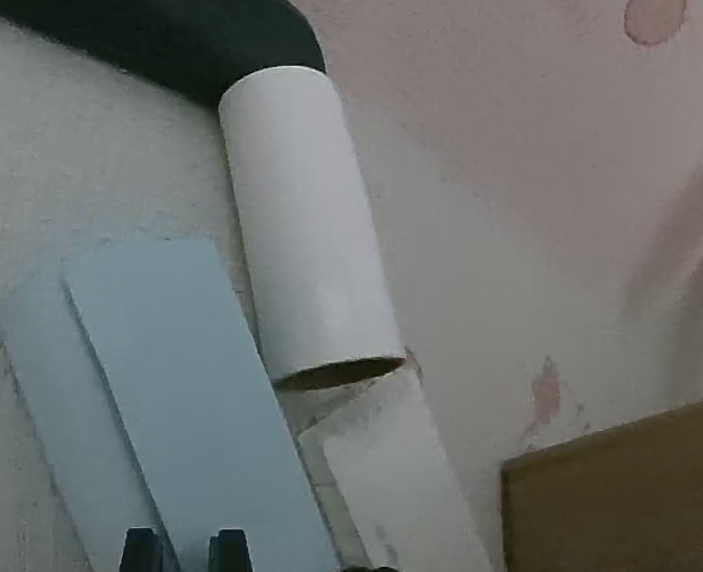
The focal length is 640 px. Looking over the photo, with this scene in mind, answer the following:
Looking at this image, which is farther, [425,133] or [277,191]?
[425,133]

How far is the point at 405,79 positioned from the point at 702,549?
0.265 metres

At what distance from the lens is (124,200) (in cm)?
17.4

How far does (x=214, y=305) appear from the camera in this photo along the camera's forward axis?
14.6 cm

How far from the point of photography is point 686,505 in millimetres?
238

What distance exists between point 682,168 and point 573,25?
0.757 feet

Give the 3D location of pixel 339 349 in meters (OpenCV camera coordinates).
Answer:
(-0.003, 0.017, 0.176)

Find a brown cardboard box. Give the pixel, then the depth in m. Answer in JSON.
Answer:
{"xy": [625, 526], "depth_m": 0.254}

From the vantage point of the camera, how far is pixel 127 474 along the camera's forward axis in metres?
0.118

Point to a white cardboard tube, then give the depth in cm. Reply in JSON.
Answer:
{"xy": [307, 223], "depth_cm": 18.7}

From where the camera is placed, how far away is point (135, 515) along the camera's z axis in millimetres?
119

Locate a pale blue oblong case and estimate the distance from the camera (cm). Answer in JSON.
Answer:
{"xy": [182, 422], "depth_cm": 12.7}

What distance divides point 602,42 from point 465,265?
0.195m

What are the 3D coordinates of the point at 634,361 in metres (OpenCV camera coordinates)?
(0.267, 0.059, 0.556)

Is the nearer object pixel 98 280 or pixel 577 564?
pixel 98 280

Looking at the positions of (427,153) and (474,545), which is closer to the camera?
(474,545)

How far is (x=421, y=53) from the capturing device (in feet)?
1.078

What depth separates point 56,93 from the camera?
167 millimetres

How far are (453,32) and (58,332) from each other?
0.282 meters

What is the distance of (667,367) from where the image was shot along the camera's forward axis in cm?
54.5
